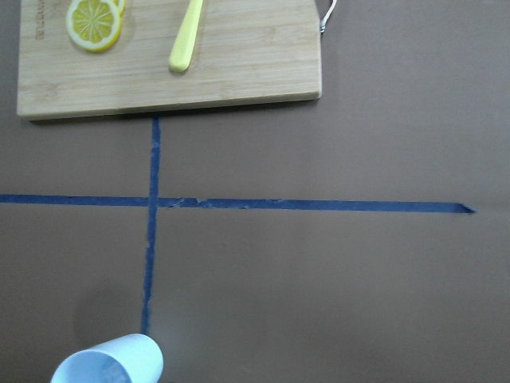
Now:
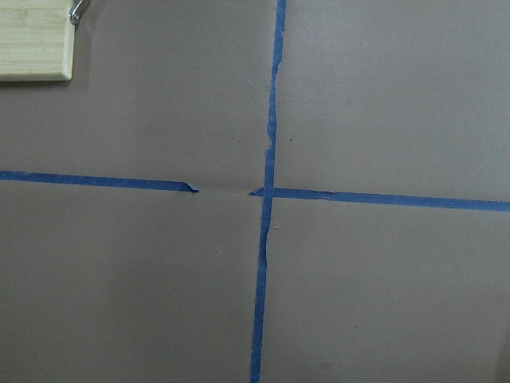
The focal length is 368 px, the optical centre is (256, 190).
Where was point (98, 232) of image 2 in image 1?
[366, 260]
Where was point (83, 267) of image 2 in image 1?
[353, 298]
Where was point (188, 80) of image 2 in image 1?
[452, 90]
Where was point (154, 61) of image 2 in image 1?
[410, 71]
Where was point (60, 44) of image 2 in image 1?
[314, 60]
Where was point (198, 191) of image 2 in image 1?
[474, 212]
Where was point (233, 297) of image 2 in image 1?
out of view
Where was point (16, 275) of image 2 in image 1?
[281, 307]
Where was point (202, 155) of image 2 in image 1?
[475, 171]
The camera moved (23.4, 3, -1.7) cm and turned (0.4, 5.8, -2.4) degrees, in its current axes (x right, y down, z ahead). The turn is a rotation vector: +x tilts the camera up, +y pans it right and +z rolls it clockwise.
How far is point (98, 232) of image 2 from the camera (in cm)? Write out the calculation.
In image 1: (366, 260)
Lens distortion: small
Corrected for the turn = (366, 260) rotated by (-0.4, -5.8, 2.4) degrees = (324, 265)
Parallax in x = 324 − 98 = 226 px
Pixels from centre = 324 − 256 = 68 px
Depth = (focal length × move right − pixels from centre × move ahead) ÷ parallax = (368 × 23.4 − 68 × (-1.7)) ÷ 226 = (8611.2 − (-115.6)) ÷ 226 = 8726.8 ÷ 226 = 38.6 cm
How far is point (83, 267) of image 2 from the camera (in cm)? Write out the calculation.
In image 1: (353, 298)
Lens distortion: small
Corrected for the turn = (353, 298) rotated by (-0.4, -5.8, 2.4) degrees = (310, 302)
Parallax in x = 310 − 83 = 227 px
Pixels from centre = 310 − 256 = 54 px
Depth = (focal length × move right − pixels from centre × move ahead) ÷ parallax = (368 × 23.4 − 54 × (-1.7)) ÷ 227 = (8611.2 − (-91.8)) ÷ 227 = 8703 ÷ 227 = 38.3 cm
